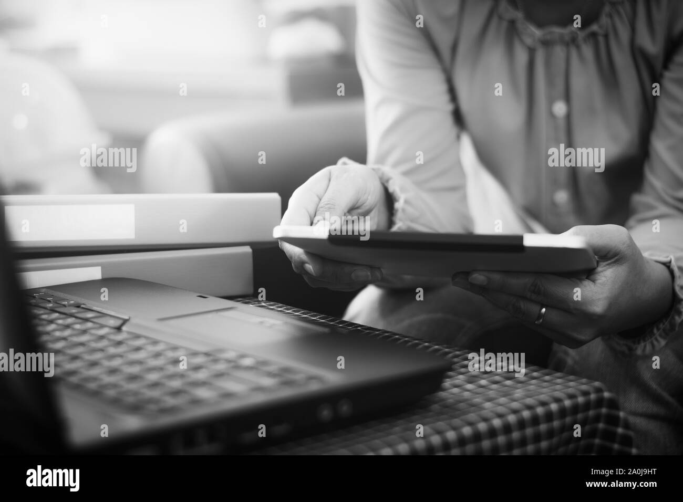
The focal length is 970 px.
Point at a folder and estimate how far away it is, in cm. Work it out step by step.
Pixel: (150, 268)
Opposite edges: (17, 266), (252, 270)
Size in pixels = √((252 - 17)² + (270 - 266)²) = 235 px
True size ≈ 20.9 cm
Distance from the camera = focal length × true size / size in pixels = 970 × 20.9 / 235 = 86.3 cm
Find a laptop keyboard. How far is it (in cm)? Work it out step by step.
Pixel: (148, 362)
Opposite edges: (35, 329), (320, 384)
Size in pixels = √((320 - 35)² + (384 - 329)²) = 290 px
True size ≈ 17.8 cm
Distance from the camera = focal length × true size / size in pixels = 970 × 17.8 / 290 = 59.5 cm
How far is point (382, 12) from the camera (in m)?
1.202
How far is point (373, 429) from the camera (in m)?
0.584
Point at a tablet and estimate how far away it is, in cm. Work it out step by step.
Pixel: (444, 250)
Opposite edges: (272, 233), (594, 258)
Size in pixels = √((594 - 272)² + (258 - 233)²) = 323 px
True size ≈ 23.3 cm
Distance from the camera = focal length × true size / size in pixels = 970 × 23.3 / 323 = 70.0 cm
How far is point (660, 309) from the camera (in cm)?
87.5
